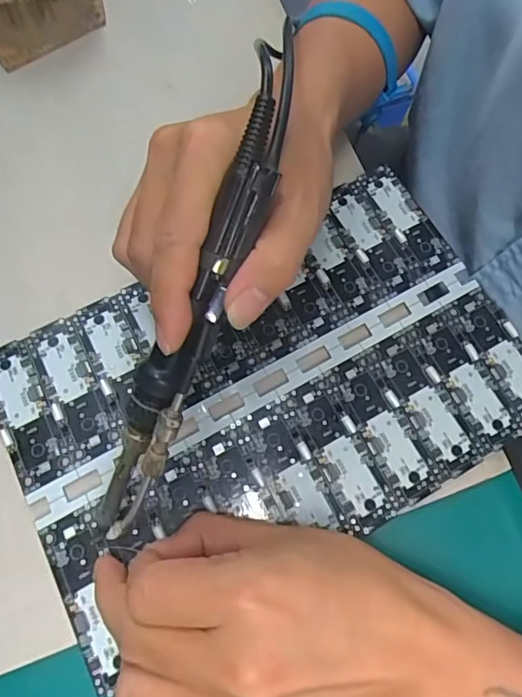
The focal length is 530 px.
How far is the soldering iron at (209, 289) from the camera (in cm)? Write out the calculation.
Edges: (293, 23), (105, 542)
Real size across the view ≈ 24.2 cm
Size in pixels = √((293 − 105)² + (542 − 23)²) = 552 px
Depth = focal length × real size / size in pixels = 530 × 24.2 / 552 = 23.2 cm
